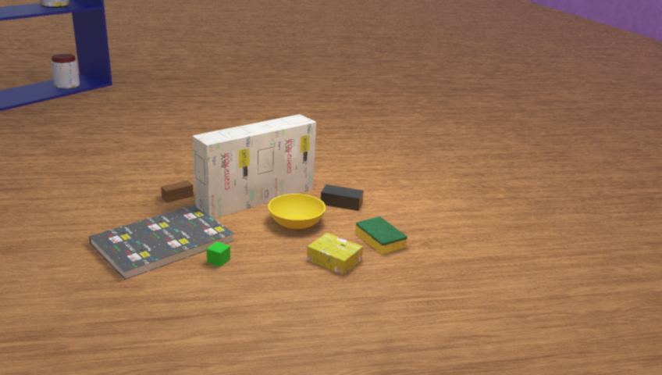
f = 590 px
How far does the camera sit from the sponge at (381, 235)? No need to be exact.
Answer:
Looking through the camera, the sponge at (381, 235) is about 1.2 metres away.
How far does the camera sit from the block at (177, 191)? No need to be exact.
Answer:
Looking through the camera, the block at (177, 191) is about 1.3 metres away.
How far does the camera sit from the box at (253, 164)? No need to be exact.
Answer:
Looking through the camera, the box at (253, 164) is about 1.3 metres away.
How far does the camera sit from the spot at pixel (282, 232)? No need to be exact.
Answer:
Looking through the camera, the spot at pixel (282, 232) is about 1.2 metres away.
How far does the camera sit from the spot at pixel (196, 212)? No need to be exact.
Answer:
Looking through the camera, the spot at pixel (196, 212) is about 1.2 metres away.
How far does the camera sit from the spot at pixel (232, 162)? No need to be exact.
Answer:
Looking through the camera, the spot at pixel (232, 162) is about 1.2 metres away.
